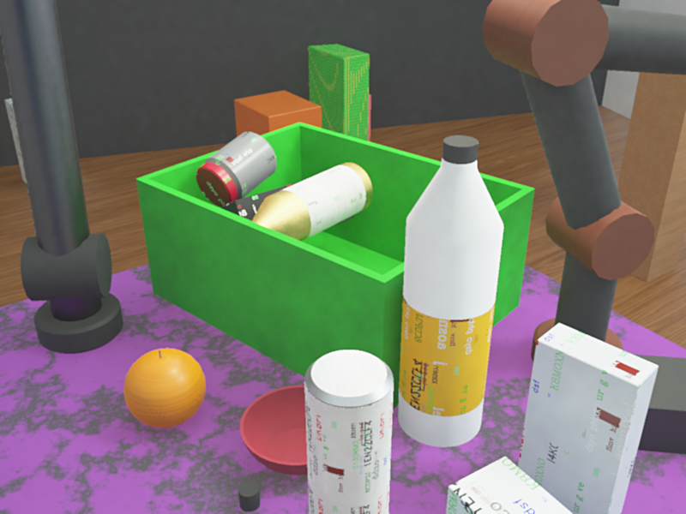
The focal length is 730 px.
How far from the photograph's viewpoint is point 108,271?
0.903m

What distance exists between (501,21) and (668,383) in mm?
400

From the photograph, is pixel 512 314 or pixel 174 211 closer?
pixel 174 211

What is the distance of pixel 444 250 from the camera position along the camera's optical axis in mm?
636

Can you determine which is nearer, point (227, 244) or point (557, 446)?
point (557, 446)

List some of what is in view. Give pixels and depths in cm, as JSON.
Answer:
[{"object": "cap", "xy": [249, 496], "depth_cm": 65.9}, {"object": "box", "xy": [584, 420], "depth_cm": 61.3}, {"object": "jar", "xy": [236, 169], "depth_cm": 94.6}, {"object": "bottle", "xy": [448, 301], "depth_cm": 65.9}]

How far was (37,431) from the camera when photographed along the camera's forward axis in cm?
76.3

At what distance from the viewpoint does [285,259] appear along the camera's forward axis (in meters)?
0.784

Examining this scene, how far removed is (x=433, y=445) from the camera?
742 millimetres

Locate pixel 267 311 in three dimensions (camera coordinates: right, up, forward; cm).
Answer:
(-8.7, -6.3, 84.2)

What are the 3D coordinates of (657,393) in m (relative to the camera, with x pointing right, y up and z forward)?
(0.314, -0.137, 0.728)

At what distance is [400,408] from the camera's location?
30.06 inches

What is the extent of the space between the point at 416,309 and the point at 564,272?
0.219 meters

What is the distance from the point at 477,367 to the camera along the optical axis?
70.5 cm

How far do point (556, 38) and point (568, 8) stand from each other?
0.025 meters

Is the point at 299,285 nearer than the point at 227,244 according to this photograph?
Yes

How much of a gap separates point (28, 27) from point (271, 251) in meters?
0.341

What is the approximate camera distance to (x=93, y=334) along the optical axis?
0.877 m
